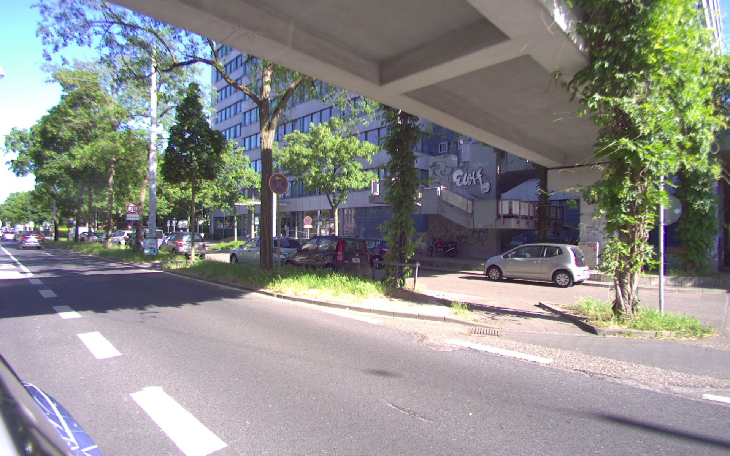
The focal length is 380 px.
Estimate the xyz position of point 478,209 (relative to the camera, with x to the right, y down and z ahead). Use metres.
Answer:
(6.63, -0.93, 21.11)

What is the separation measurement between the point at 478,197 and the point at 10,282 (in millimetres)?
19860

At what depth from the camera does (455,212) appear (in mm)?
18559

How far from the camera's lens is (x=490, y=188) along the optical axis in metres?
20.5

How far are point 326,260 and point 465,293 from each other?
4373 millimetres

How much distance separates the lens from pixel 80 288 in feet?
34.5

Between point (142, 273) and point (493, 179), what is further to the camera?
point (493, 179)

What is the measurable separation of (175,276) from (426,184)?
9893 mm

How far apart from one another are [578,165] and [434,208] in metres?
6.65

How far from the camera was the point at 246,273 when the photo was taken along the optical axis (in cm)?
1160

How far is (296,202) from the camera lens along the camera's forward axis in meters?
46.9

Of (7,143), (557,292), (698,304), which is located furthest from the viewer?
(7,143)

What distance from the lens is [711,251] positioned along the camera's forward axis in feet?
45.3

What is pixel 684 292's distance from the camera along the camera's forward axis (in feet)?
40.9

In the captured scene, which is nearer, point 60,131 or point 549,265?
point 549,265

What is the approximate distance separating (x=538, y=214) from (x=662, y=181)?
38.5 ft

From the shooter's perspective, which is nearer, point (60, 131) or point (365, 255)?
point (365, 255)

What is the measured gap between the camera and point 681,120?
6305 mm

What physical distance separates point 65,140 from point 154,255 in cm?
1749

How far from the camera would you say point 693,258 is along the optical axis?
14.1 meters

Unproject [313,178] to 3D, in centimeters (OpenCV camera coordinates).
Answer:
(-375, -390, 3141)

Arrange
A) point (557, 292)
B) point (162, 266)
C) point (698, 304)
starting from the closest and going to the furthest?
point (698, 304) → point (557, 292) → point (162, 266)

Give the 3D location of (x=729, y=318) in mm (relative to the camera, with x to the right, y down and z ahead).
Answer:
(7644, 1841, 7845)
